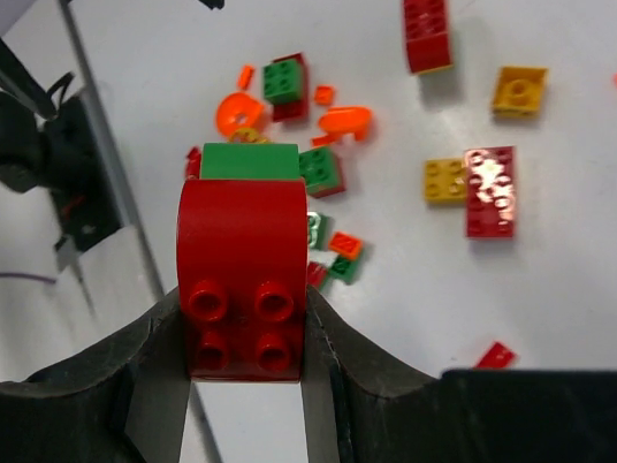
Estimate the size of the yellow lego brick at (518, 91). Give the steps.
Physical span ≈ 3.7 cm
Endpoints: (518, 116), (520, 66)
Apparent span = √((520 - 518)² + (116 - 66)²) = 50 px
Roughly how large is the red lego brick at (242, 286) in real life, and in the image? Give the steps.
Physical span ≈ 5.4 cm
Endpoints: (242, 181), (242, 380)
Apparent span = 380 - 181 = 199 px
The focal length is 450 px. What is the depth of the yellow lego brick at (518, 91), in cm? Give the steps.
Distance = focal length × physical span / apparent span = 450 × 3.7 / 50 = 33.3 cm
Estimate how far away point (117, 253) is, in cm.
51.7
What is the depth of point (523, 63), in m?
0.347
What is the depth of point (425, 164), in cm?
35.5
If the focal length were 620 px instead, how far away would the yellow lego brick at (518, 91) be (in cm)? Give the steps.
Distance = focal length × physical span / apparent span = 620 × 3.7 / 50 = 45.9 cm
